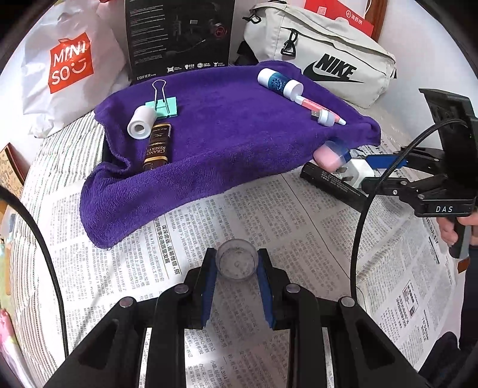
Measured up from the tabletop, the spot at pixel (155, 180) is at 3.5 centimetres.
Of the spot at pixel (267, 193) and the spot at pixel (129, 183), the spot at pixel (267, 193) is lower.
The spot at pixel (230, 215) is 0.0 centimetres above the tabletop.
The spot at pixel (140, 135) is 1.8 centimetres above the tabletop.
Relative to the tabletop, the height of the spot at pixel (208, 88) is 2.0 centimetres.
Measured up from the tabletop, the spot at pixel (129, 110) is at 2.4 centimetres.
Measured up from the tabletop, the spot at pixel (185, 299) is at 4.3 centimetres.
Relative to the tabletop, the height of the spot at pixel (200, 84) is 2.7 centimetres.
